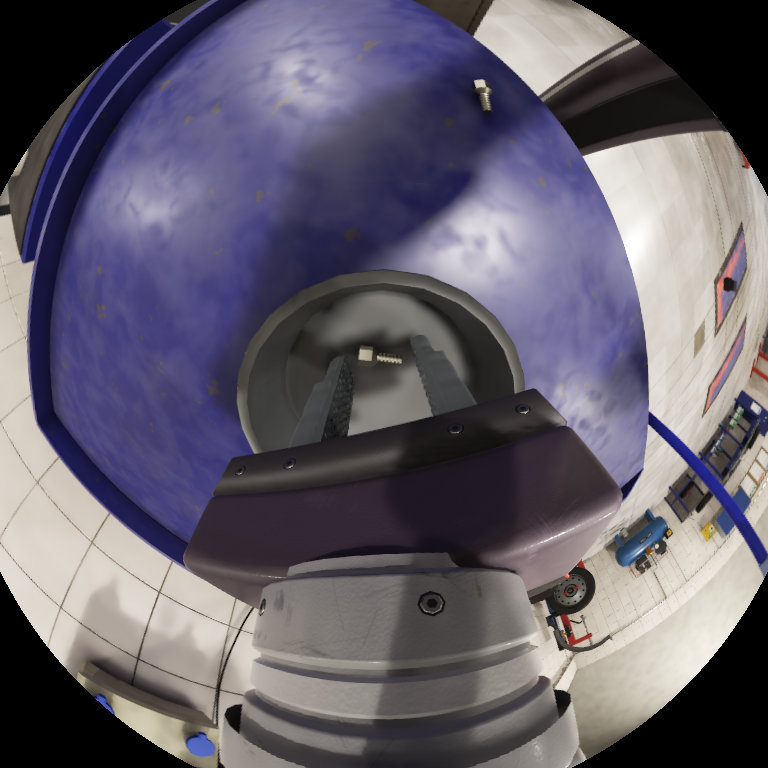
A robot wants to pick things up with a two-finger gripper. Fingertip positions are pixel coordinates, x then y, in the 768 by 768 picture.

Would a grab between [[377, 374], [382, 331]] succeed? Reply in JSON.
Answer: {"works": true}

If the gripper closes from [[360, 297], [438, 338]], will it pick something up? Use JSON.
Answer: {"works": false, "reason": "misses"}

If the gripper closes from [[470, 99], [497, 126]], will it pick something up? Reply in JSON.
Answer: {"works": false, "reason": "slips"}

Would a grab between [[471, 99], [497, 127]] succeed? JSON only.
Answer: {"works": false, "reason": "slips"}

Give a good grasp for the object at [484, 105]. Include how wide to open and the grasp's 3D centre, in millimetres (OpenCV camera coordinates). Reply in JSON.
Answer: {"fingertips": [[451, 83], [507, 113]], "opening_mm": 47, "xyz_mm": [71, -211, 93]}

